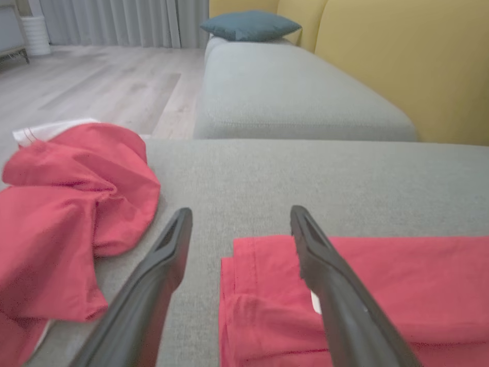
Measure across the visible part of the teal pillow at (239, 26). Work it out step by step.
Physical size ≈ 64.5 cm
Edge pixels: (200, 26), (300, 26)
Size in pixels = 300 - 200 = 100 px
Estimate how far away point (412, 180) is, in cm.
32.0
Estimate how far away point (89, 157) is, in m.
0.218
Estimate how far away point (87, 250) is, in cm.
18.9
